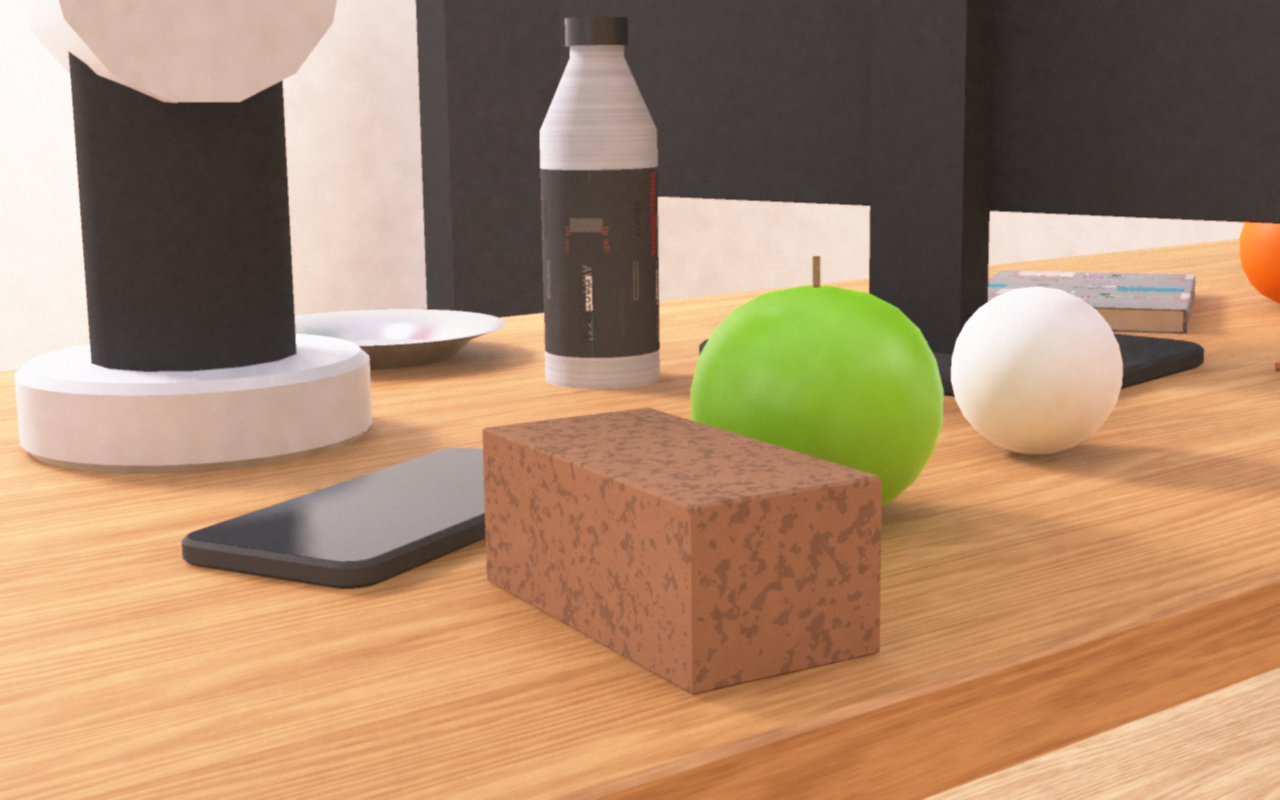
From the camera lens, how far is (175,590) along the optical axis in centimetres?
49.4

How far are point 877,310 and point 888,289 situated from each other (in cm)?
32.6

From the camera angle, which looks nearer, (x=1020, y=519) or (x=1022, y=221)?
(x=1020, y=519)

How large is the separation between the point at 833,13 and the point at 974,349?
0.315m

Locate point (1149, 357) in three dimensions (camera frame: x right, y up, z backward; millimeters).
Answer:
(247, 21, -824)

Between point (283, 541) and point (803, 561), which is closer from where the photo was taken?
point (803, 561)

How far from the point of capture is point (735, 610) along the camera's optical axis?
0.404 metres

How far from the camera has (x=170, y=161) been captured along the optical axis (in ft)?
2.140

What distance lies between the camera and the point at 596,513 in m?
0.434

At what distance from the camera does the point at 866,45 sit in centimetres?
88.3

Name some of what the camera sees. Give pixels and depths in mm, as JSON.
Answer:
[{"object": "box", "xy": [685, 544], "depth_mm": 397}, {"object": "ball", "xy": [1036, 370], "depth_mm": 624}]

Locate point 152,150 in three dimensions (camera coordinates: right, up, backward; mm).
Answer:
(-187, 96, -651)

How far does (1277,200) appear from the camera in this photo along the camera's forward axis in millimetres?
747

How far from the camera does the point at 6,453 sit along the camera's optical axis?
0.687 meters

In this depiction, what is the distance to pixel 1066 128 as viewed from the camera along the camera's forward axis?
811 millimetres

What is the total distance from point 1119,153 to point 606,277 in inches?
9.74

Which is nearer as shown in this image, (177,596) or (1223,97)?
(177,596)

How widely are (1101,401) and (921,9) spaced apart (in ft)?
0.898
